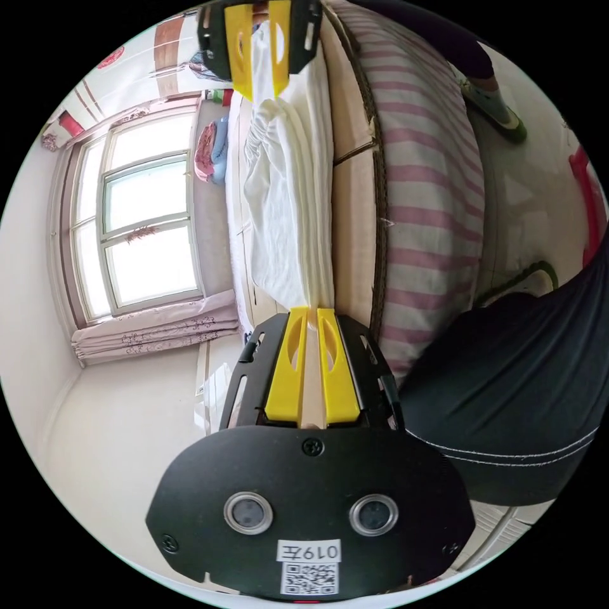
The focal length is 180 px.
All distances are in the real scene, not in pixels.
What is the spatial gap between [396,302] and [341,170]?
0.524 ft

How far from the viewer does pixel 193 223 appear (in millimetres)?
2363

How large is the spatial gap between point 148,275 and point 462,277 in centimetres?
390.3

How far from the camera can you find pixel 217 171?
1.80 meters

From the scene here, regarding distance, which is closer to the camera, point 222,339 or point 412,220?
point 412,220

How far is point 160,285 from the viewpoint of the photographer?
2.64m

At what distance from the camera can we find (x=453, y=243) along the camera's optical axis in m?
0.13

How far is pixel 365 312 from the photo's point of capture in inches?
7.53

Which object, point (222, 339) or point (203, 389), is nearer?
point (203, 389)

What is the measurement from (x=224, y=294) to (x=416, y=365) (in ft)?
9.76

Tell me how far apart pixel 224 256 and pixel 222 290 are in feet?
1.87

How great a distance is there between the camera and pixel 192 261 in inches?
106.03

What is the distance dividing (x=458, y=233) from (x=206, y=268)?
319.7cm

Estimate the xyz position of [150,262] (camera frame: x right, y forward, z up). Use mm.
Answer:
(-2859, 2431, 853)

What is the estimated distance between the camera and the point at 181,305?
8.313ft

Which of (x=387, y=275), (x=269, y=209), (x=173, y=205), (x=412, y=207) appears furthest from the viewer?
(x=173, y=205)

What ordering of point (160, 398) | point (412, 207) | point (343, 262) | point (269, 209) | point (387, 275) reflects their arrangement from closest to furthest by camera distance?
point (412, 207)
point (387, 275)
point (343, 262)
point (269, 209)
point (160, 398)

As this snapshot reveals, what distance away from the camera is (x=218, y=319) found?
9.169 feet

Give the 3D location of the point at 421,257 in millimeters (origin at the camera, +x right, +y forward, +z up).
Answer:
(109, 147, 50)

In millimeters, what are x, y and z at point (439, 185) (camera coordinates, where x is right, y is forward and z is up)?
(119, 111, 112)

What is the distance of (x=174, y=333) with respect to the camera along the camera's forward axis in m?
2.50

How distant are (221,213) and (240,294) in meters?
1.55
